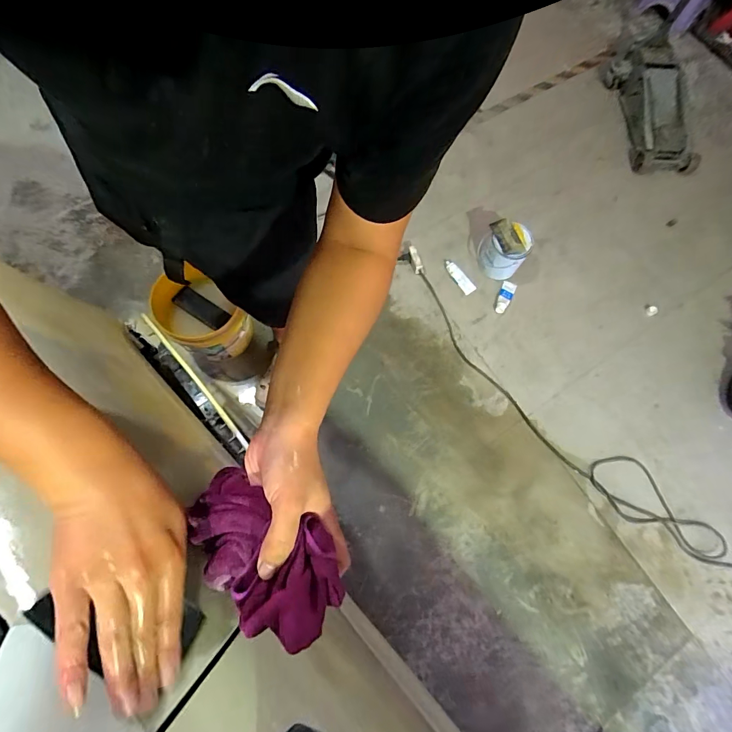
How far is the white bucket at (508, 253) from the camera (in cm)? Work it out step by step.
Opposite edges: (519, 223), (488, 277)
Real span ~ 21.1 cm
Span in the image = sqrt((519 - 488)**2 + (277 - 223)**2) = 62 px
Focal length ~ 400 px
Depth = focal length * real span / span in the image = 400 * 21.1 / 62 = 136.1 cm
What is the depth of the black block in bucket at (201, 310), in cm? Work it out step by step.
Opposite edges: (177, 292), (225, 325)
Real span ~ 18.1 cm
Span in the image = sqrt((225 - 177)**2 + (325 - 292)**2) = 58 px
Depth = focal length * real span / span in the image = 400 * 18.1 / 58 = 124.8 cm
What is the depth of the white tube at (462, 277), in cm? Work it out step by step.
Opposite edges: (446, 260), (472, 293)
Real span ~ 15.4 cm
Span in the image = sqrt((472 - 446)**2 + (293 - 260)**2) = 42 px
Depth = focal length * real span / span in the image = 400 * 15.4 / 42 = 146.7 cm
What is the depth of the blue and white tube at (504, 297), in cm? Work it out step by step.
Opposite edges: (511, 282), (497, 314)
Real span ~ 12.5 cm
Span in the image = sqrt((511 - 497)**2 + (314 - 282)**2) = 35 px
Depth = focal length * real span / span in the image = 400 * 12.5 / 35 = 142.9 cm
